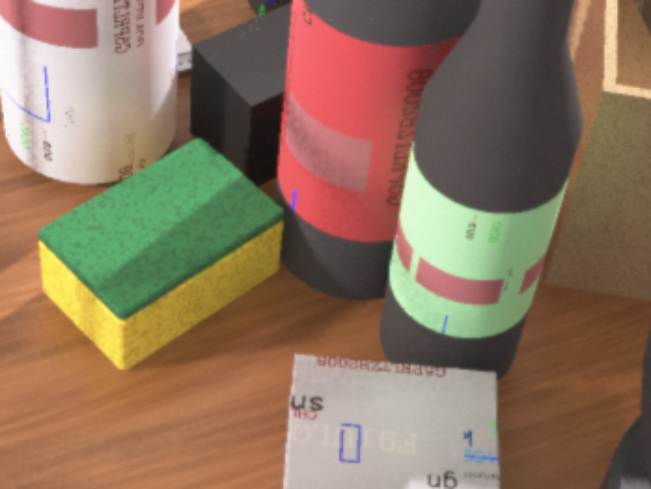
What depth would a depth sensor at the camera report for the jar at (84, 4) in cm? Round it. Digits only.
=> 61
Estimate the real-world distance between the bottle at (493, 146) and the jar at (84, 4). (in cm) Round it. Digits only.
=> 19
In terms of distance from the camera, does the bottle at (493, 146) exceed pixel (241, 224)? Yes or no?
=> No.
